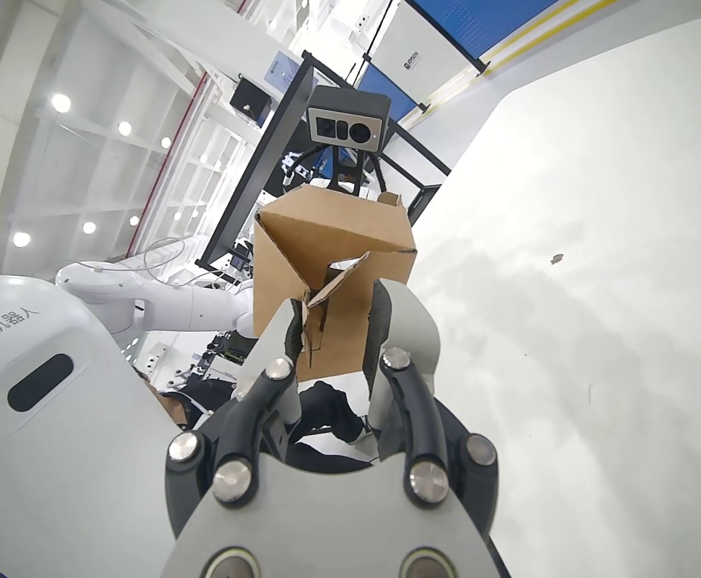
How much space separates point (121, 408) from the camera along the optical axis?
10.92 inches

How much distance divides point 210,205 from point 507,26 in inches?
201.59

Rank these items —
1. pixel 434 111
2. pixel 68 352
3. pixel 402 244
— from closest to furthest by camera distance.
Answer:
pixel 402 244 → pixel 68 352 → pixel 434 111

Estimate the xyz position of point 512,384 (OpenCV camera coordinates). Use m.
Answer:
(0.176, 0.101, 0.272)

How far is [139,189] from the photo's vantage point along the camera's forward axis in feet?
13.440

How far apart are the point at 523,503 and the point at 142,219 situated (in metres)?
5.542

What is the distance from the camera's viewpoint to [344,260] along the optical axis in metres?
0.141

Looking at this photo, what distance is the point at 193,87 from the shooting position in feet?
12.535

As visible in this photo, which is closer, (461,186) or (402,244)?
(402,244)

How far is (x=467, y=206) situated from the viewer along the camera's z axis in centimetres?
50.6

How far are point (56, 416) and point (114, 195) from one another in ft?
16.071

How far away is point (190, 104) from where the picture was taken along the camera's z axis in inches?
154.10

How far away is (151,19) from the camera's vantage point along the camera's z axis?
8.029 feet

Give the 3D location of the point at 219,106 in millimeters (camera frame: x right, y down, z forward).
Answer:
(-2034, -2994, 4175)

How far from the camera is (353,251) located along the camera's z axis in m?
0.138

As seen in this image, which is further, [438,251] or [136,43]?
[136,43]

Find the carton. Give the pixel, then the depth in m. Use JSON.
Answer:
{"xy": [340, 241], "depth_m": 0.137}

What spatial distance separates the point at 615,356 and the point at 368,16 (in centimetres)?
518.7
